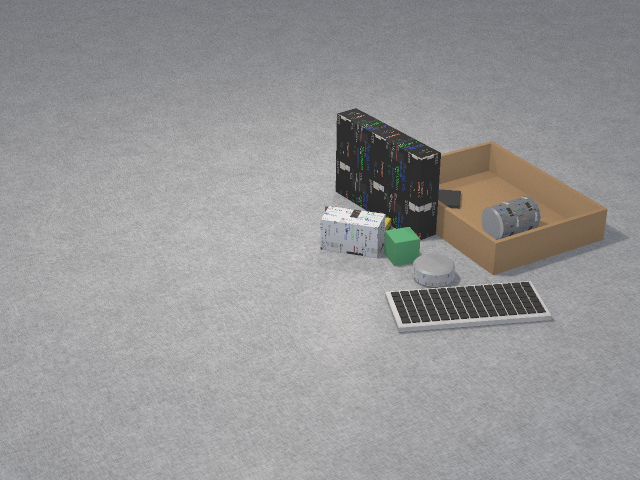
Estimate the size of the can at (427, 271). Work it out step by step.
Physical size ≈ 8.2 cm
Opposite edges: (413, 271), (454, 271)
Apparent size = 454 - 413 = 41 px
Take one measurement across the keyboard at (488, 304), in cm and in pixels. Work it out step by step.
Physical size ≈ 29.9 cm
Opposite edges: (391, 312), (542, 300)
Apparent size = √((542 - 391)² + (312 - 300)²) = 151 px
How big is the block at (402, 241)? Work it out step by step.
Physical size ≈ 7.6 cm
Opposite edges: (402, 228), (402, 264)
Apparent size = 264 - 228 = 36 px
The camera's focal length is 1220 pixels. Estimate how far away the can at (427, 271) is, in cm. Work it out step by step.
Depth = focal length · physical size / apparent size = 1220 · 8.2 / 41 = 244.0 cm
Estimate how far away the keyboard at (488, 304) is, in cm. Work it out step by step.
Depth = focal length · physical size / apparent size = 1220 · 29.9 / 151 = 241.6 cm
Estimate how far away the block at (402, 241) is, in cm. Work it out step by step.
Depth = focal length · physical size / apparent size = 1220 · 7.6 / 36 = 257.6 cm
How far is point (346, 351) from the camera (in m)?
2.26
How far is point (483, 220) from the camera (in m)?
2.63
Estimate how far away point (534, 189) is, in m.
2.79
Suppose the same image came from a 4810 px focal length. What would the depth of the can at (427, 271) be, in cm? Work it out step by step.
Depth = focal length · physical size / apparent size = 4810 · 8.2 / 41 = 962.0 cm
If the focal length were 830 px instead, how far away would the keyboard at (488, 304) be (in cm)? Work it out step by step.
Depth = focal length · physical size / apparent size = 830 · 29.9 / 151 = 164.4 cm
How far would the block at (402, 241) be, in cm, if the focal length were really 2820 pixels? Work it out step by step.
Depth = focal length · physical size / apparent size = 2820 · 7.6 / 36 = 595.3 cm
